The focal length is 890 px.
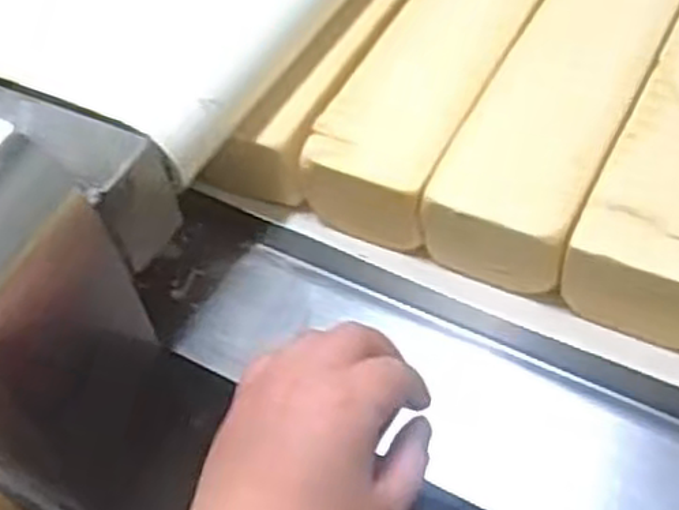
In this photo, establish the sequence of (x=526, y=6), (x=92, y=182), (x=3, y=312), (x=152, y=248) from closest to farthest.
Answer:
(x=3, y=312) → (x=92, y=182) → (x=152, y=248) → (x=526, y=6)

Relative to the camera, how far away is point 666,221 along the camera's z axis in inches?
16.59

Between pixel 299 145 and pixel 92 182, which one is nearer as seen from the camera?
pixel 92 182

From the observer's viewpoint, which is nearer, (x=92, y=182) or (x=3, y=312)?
(x=3, y=312)

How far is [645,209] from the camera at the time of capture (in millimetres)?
428

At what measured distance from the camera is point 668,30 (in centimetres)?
51.2

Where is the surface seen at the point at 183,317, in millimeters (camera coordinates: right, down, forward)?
(-84, 33, 486)

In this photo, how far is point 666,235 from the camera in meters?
0.42

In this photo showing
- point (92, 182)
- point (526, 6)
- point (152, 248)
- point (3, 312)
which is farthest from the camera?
point (526, 6)

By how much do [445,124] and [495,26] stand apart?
89 mm

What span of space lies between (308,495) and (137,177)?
0.565ft

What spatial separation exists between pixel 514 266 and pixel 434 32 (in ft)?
0.54

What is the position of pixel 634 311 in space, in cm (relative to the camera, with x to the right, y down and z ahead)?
(14.3, 2.7, 43.4)

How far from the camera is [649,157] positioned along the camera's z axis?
445 mm

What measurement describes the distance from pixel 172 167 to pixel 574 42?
244mm

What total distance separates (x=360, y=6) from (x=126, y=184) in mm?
215

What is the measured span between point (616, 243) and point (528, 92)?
0.11 m

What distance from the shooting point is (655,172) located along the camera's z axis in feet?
1.44

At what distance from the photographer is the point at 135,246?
44.4cm

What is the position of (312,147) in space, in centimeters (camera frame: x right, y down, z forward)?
(-1.4, -5.9, 48.5)

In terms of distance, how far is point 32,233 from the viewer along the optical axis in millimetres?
375

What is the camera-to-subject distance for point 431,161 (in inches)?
18.48
